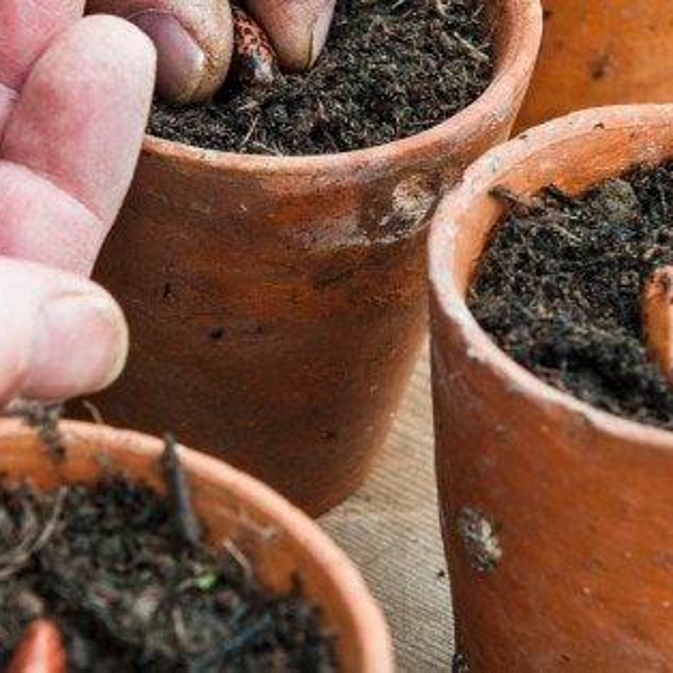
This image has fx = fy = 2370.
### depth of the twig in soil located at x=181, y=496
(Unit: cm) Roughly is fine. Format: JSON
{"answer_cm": 32}

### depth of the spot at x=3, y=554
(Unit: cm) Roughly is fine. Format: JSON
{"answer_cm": 32}

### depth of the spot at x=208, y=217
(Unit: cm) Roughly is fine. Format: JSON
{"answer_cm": 39}

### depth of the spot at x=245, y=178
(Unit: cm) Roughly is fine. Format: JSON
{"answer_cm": 38}

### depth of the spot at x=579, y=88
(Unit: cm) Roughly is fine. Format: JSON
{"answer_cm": 51}

